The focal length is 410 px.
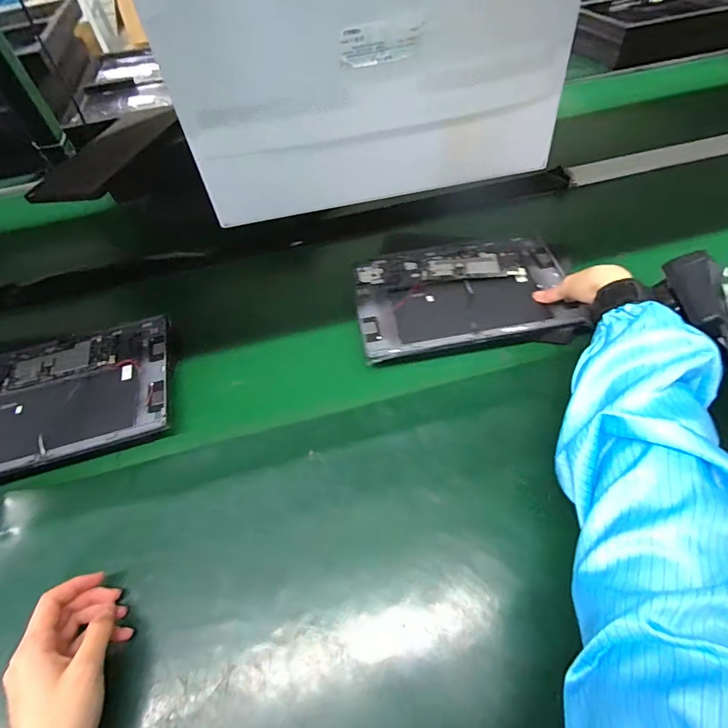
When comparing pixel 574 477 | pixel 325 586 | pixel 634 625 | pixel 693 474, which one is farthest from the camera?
pixel 325 586

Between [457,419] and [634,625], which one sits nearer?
[634,625]

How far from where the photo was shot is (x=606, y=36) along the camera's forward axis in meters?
0.86

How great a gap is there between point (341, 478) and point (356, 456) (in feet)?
0.09

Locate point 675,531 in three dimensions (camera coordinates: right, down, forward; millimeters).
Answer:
(162, 87, 215)

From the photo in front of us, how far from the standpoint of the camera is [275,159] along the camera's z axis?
0.49 meters

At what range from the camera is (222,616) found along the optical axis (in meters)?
0.35

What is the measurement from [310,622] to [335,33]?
526mm

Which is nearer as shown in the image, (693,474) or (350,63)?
(693,474)

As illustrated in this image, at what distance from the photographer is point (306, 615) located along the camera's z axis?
0.35 meters

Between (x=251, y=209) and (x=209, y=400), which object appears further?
(x=251, y=209)

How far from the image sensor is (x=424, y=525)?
1.297ft

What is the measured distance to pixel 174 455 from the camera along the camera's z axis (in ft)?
1.34

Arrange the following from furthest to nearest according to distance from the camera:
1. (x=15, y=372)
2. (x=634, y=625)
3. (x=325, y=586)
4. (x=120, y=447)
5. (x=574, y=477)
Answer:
(x=15, y=372)
(x=120, y=447)
(x=325, y=586)
(x=574, y=477)
(x=634, y=625)

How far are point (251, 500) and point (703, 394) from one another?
0.38 meters

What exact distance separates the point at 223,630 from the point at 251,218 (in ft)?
1.49

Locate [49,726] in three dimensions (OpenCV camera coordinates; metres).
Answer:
(-0.205, 0.236, 0.265)

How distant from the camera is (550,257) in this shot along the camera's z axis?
0.52 meters

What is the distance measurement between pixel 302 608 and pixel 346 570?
0.162 ft

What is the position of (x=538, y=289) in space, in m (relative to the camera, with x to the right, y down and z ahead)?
(0.207, -0.088, 0.491)

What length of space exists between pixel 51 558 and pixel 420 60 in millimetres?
586

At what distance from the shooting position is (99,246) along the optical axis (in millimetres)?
706

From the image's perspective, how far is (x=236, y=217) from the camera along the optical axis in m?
0.53
